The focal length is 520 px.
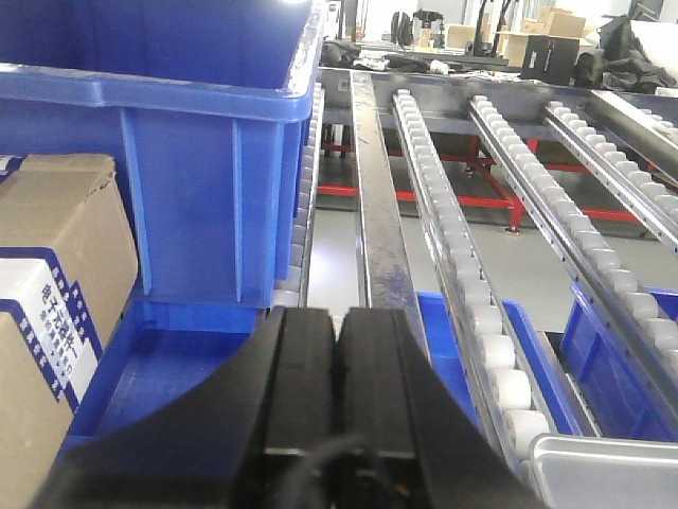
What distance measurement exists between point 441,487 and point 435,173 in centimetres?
65.9

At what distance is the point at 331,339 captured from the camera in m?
0.105

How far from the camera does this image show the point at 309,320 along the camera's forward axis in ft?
0.363

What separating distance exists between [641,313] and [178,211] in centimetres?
40.3

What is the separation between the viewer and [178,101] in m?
0.297

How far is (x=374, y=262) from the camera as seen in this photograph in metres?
0.443

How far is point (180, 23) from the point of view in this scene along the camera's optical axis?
0.688 metres

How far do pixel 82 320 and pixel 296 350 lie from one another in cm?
23.7

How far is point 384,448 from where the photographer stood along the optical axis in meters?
0.073

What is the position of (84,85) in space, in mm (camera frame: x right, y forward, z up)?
(-128, 282, 77)

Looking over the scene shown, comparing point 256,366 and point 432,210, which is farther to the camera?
point 432,210

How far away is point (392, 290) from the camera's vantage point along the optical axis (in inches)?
16.17

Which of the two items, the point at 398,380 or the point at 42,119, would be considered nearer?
the point at 398,380

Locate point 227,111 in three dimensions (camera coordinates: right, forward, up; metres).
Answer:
(-0.056, 0.300, 0.067)

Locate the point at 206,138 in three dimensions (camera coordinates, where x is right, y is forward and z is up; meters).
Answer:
(-0.072, 0.317, 0.055)

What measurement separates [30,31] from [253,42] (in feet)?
0.855

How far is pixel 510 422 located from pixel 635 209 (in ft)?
1.549

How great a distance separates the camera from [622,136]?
889 mm

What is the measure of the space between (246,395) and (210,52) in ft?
2.248

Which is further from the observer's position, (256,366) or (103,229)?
(103,229)

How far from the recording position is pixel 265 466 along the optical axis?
7.5cm

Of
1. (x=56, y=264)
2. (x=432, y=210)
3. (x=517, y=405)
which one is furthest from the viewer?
(x=432, y=210)

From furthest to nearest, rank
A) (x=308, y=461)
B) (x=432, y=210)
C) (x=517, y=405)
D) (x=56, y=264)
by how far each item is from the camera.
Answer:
(x=432, y=210) → (x=517, y=405) → (x=56, y=264) → (x=308, y=461)
